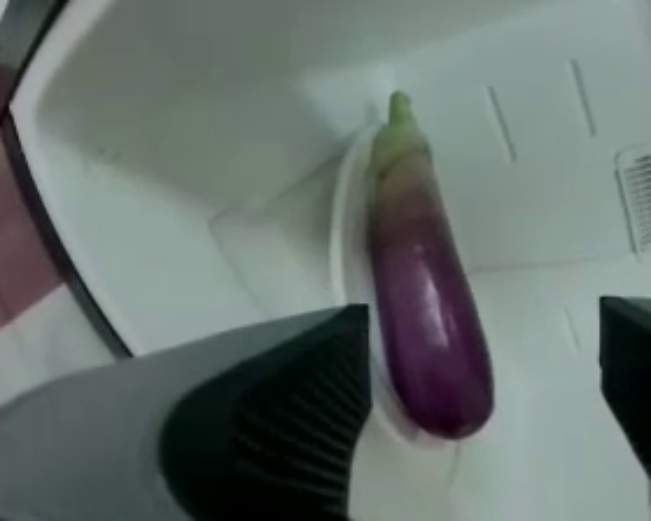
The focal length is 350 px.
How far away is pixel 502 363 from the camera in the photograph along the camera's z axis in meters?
0.308

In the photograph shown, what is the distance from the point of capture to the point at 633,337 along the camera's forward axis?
6.0 cm

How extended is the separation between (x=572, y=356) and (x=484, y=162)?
20.5cm

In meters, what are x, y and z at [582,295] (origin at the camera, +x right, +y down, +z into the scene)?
(0.198, 0.042, 0.242)

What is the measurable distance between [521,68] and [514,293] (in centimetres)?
18.1

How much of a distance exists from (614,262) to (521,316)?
92 mm

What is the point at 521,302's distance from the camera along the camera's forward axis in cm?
27.0

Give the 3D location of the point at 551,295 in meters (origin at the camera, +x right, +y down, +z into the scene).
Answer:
(0.176, 0.039, 0.254)

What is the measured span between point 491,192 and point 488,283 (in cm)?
8.2

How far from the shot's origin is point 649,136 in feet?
0.498

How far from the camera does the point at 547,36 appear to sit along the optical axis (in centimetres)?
15.1

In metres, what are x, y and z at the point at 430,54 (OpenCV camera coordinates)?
(0.060, -0.130, 0.194)

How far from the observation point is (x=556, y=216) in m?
0.216

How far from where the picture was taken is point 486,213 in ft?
0.786

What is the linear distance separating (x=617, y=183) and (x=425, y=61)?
0.161m

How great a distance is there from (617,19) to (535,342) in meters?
0.273

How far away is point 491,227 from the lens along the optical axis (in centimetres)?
24.4

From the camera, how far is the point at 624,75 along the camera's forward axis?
14.0 cm
